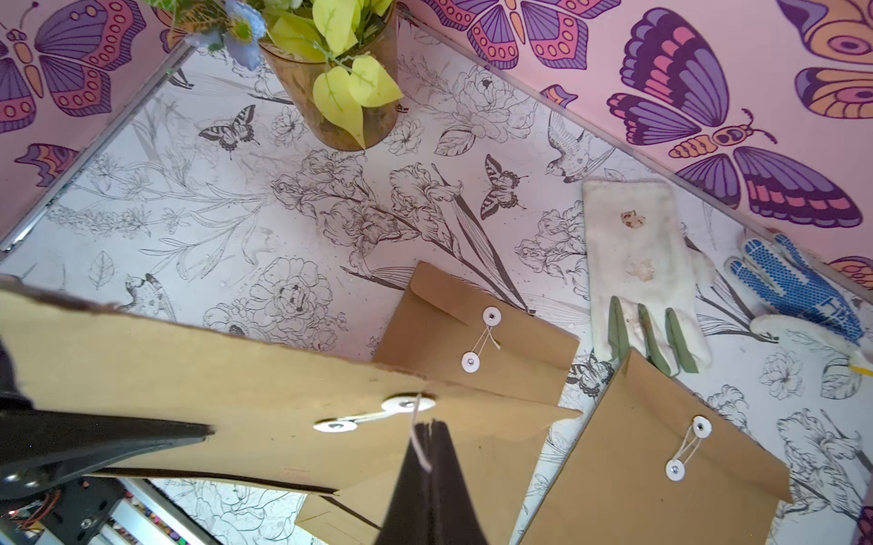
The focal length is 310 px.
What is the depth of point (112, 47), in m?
0.465
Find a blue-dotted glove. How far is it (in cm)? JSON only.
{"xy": [774, 269], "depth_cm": 42.5}
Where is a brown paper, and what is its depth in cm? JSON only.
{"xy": [614, 500], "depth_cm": 37.9}
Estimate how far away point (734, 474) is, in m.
0.386
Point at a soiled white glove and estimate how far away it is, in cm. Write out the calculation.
Location: (641, 269)
Edge pixels: (644, 182), (655, 364)
Size in pixels = sqrt((655 - 644)**2 + (364 - 182)**2) = 182 px
Physical size ~ 24.3 cm
Depth = focal length * physical size / size in pixels = 310 * 24.3 / 182 = 41.4 cm
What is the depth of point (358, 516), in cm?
37.4
